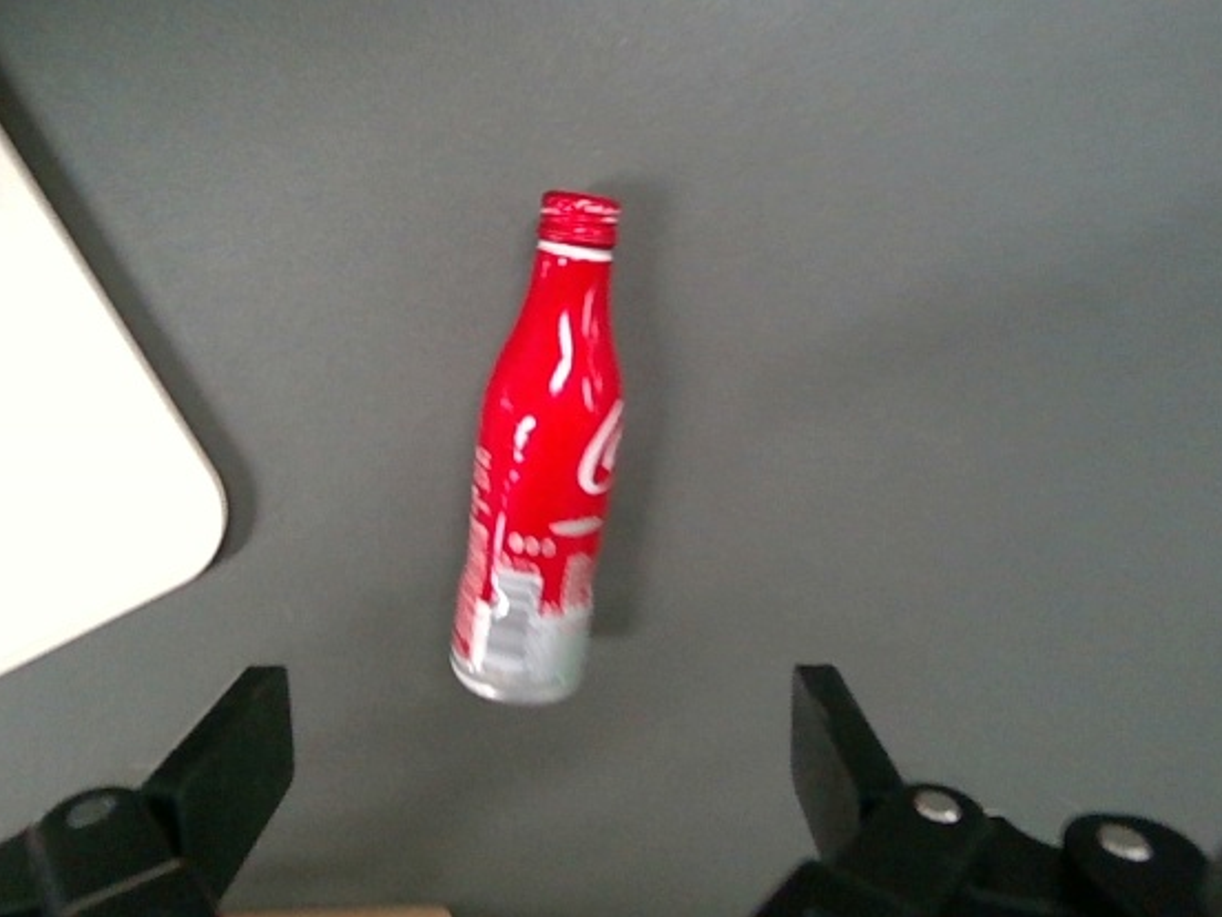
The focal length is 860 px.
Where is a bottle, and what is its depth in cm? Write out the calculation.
Pixel: (543, 457)
Edges: (506, 702), (588, 194)
Apparent size = √((588 − 506)² + (702 − 194)²) = 515 px
Actual size ≈ 18.6 cm
Distance = focal length × actual size ÷ apparent size = 860 × 18.6 ÷ 515 = 31.1 cm
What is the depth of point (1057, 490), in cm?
34.7
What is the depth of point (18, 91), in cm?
31.9
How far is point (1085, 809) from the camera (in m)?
0.376
